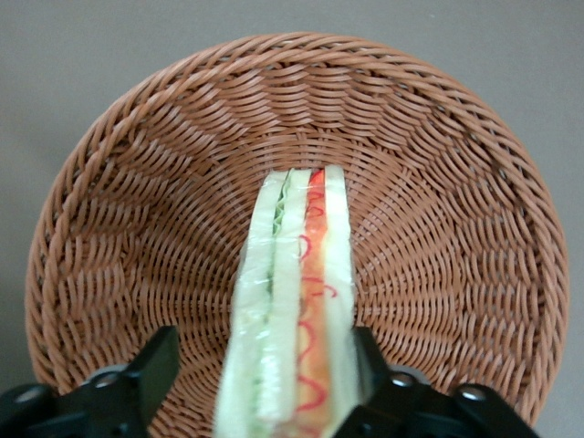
Camera-to-pixel column 161, row 357 range?
A. 240mm
B. 74mm
C. 41mm
D. 133mm
-> D
Quick one: depth of pixel column 190, row 111?
A. 189mm
B. 833mm
C. 397mm
D. 90mm
-> A
Is the gap between the camera and pixel column 231, row 421 smaller than 270mm?
A. Yes
B. No
-> A
I want to know how far pixel column 100, row 182 is from the camera.
A. 884mm
B. 187mm
C. 314mm
D. 526mm
-> B
Can you tell me whether pixel column 35, row 222 or pixel column 80, row 262 is closer to the camera?
A. pixel column 35, row 222
B. pixel column 80, row 262
-> B
Measure pixel column 393, row 33 to pixel column 35, row 222, straight line.
A. 267mm
B. 151mm
-> A
Find the depth of pixel column 393, row 33.
A. 226mm
B. 653mm
C. 459mm
D. 322mm
-> A
